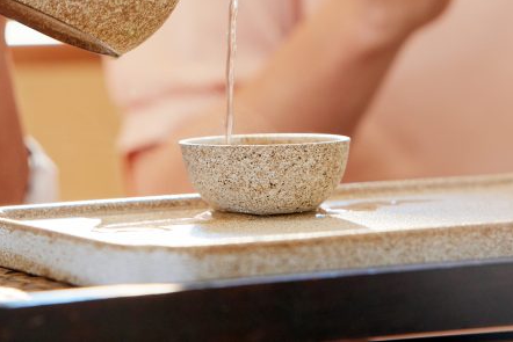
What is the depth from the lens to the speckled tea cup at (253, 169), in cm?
116.4
